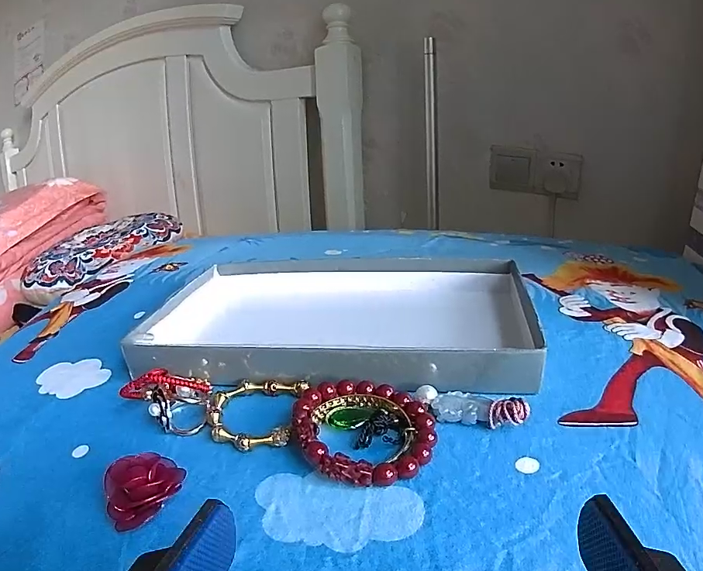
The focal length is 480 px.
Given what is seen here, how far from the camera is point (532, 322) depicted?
314 millimetres

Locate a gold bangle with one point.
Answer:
(249, 418)

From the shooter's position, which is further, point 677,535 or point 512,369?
point 512,369

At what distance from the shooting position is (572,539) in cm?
16.9

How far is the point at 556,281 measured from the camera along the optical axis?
457 mm

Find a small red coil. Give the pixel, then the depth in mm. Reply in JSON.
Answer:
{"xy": [509, 411], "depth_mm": 240}

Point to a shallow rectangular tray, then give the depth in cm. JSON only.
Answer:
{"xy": [327, 363], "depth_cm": 29.3}

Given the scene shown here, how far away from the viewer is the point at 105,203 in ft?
4.341

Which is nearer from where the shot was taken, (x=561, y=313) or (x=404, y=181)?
(x=561, y=313)

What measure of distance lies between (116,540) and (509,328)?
304 millimetres

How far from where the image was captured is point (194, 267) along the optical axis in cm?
57.9

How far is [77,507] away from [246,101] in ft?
3.202

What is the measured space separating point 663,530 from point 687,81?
33.85 inches

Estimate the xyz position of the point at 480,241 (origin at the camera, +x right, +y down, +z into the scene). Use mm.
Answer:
(164, -60, 599)

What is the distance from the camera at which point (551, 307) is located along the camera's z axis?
0.401m

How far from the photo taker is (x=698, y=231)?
1.811 feet

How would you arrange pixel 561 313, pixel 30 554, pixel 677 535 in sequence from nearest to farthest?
pixel 677 535
pixel 30 554
pixel 561 313

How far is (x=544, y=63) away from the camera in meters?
0.788

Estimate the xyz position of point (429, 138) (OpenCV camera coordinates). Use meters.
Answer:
(0.136, -0.275, 0.845)

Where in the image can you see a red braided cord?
[165,382]

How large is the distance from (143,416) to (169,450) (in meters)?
0.048
